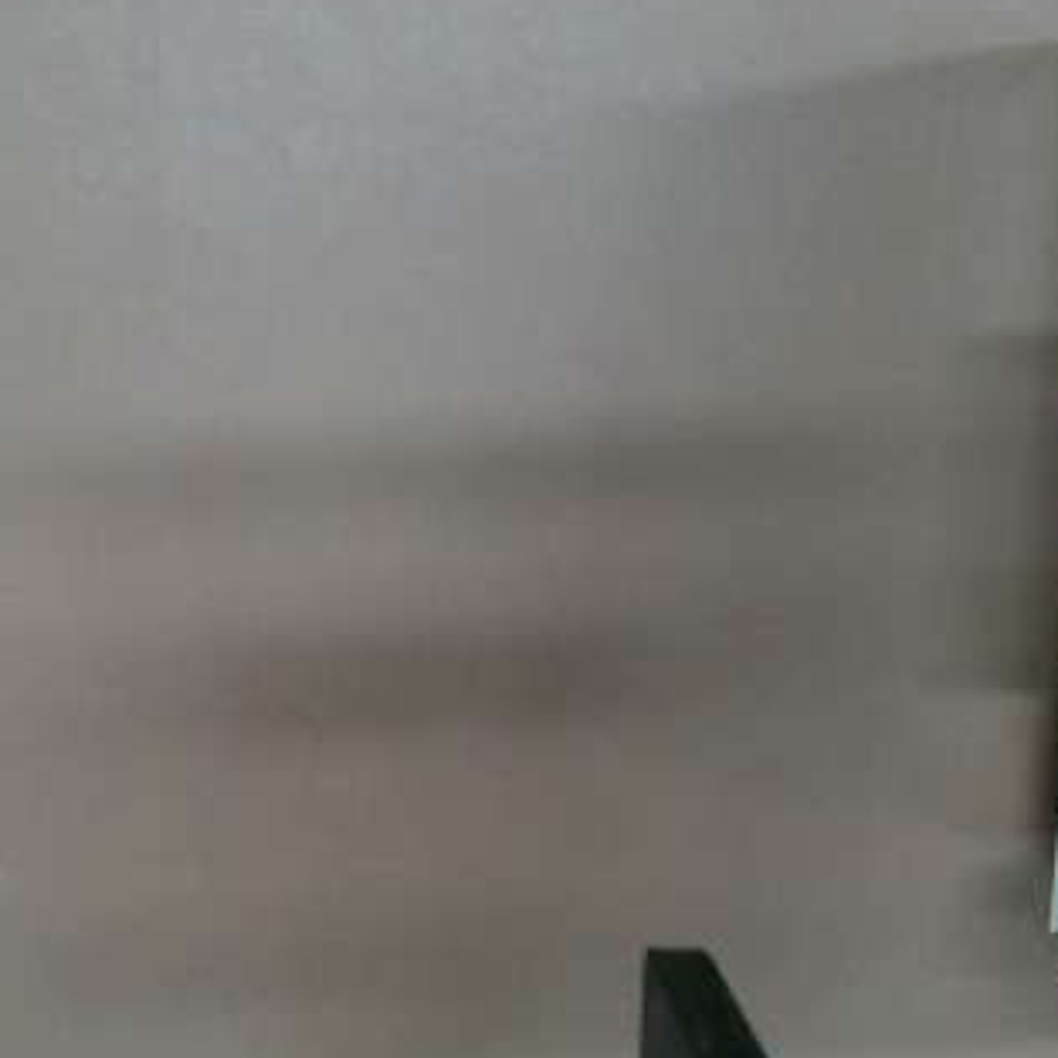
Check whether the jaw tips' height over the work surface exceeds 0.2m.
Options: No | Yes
Yes

